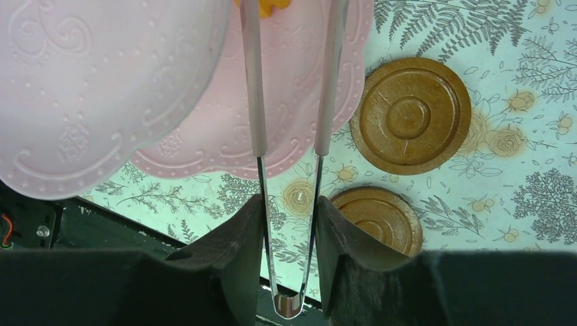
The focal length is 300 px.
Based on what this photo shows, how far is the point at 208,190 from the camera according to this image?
12.78 inches

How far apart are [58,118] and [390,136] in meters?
0.252

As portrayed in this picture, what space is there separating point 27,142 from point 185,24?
0.071 metres

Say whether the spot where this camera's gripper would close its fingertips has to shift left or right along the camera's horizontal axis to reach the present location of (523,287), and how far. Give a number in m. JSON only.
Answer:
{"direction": "right", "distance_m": 0.026}

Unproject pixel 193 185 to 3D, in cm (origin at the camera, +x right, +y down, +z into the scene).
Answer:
(-10.8, 2.1, 32.6)

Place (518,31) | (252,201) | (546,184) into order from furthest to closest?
(546,184)
(518,31)
(252,201)

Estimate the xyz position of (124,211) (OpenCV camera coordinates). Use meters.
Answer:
(-0.195, 0.053, 0.343)

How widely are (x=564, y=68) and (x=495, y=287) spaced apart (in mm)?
332

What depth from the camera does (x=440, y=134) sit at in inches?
10.81

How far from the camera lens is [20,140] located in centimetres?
10.2

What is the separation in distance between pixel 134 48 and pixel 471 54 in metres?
0.282

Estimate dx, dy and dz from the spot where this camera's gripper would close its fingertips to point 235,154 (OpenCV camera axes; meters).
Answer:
(-0.037, -0.026, 0.046)

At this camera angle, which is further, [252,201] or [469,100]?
[469,100]

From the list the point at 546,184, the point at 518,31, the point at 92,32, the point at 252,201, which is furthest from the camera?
the point at 546,184

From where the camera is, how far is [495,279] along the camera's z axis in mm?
32

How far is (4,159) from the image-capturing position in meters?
0.102

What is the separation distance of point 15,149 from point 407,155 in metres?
0.276

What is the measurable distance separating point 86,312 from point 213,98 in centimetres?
17.9

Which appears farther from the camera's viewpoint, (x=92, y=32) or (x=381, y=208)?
(x=381, y=208)

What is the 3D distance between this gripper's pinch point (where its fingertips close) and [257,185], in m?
0.171

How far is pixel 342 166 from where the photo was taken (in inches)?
11.87

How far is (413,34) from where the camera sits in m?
0.267

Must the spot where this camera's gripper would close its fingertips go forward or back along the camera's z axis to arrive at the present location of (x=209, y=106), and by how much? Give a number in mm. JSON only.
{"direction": "forward", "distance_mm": 48}

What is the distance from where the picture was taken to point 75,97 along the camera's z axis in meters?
0.099

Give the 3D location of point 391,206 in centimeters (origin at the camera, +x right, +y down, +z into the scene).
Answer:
(10.0, 4.0, 29.3)

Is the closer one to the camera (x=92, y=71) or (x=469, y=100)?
(x=92, y=71)

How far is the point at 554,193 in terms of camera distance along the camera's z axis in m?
0.283
